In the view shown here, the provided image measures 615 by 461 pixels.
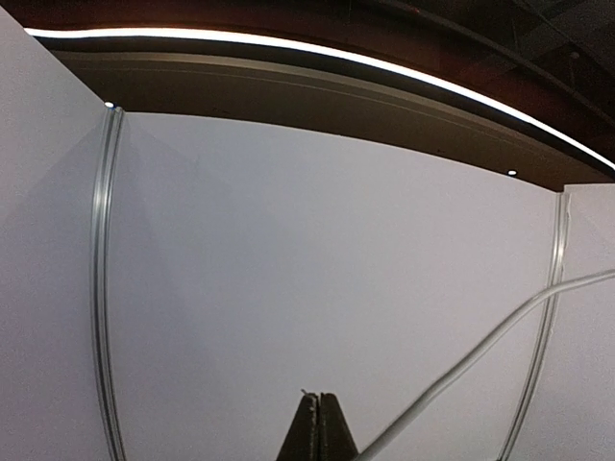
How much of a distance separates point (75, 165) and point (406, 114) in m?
2.89

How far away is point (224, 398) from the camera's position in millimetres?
631

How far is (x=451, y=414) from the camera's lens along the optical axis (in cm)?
77.2

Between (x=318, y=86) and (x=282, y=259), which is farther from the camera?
(x=318, y=86)

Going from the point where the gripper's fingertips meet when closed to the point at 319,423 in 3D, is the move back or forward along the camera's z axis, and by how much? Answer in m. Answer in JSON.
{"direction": "back", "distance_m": 0.020}

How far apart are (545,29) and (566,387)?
2.16 m

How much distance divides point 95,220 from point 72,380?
308 mm

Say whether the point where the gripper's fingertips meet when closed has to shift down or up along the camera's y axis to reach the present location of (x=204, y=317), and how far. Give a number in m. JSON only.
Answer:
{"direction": "down", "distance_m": 0.104}

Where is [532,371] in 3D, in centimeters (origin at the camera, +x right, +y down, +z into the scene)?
(70.5, 42.6, 82.9)

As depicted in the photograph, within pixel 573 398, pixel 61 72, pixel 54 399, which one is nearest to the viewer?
pixel 61 72

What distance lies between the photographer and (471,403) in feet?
2.58

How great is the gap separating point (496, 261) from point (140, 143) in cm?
88.7

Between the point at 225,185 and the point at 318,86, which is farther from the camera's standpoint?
the point at 318,86

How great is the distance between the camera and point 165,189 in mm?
583

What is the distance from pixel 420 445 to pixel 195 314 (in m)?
0.70

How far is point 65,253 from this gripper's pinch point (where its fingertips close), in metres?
0.53

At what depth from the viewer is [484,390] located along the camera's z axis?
0.80 metres

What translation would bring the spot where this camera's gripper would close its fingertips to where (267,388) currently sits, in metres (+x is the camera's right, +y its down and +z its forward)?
(-0.106, 0.272, 0.559)

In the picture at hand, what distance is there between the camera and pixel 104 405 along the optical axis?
0.54 meters

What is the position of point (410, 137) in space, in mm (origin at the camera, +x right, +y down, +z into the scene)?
(1006, -1081, 3210)

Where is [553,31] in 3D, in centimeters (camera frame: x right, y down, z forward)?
(159.3, -140.1, 144.9)

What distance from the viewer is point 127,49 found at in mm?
2036

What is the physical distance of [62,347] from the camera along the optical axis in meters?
0.41

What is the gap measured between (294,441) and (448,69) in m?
3.06

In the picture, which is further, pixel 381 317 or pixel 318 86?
pixel 318 86

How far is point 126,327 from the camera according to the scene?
57.8 centimetres

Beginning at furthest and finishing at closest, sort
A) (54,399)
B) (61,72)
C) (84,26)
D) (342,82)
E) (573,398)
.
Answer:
(342,82) > (84,26) > (573,398) > (54,399) > (61,72)
